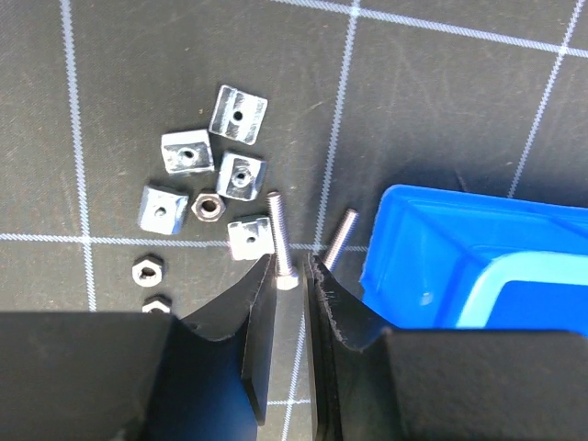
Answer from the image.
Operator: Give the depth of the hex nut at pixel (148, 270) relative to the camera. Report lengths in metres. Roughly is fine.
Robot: Looks like 0.17 metres.
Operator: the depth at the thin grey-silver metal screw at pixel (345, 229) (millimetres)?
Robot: Around 178 millimetres.
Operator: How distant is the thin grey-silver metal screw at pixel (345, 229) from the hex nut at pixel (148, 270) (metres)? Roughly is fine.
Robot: approx 0.10 metres
